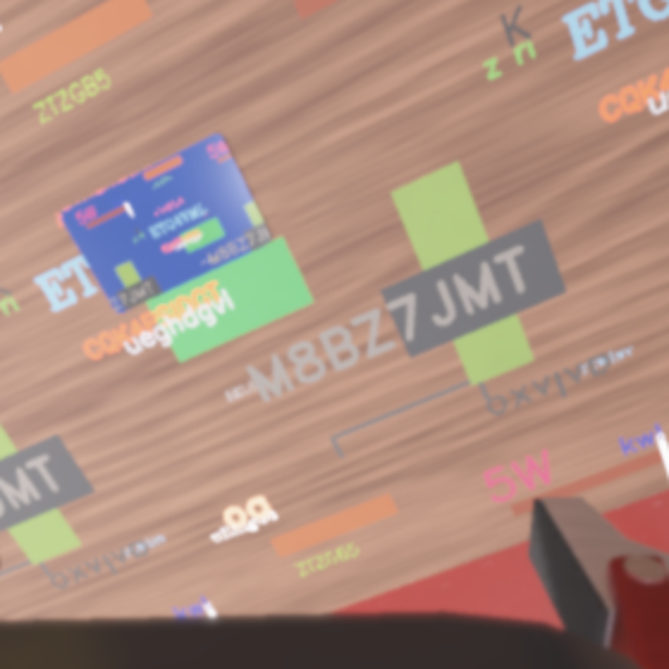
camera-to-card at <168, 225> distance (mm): 303
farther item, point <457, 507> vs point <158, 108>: point <457, 507>
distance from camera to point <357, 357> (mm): 321
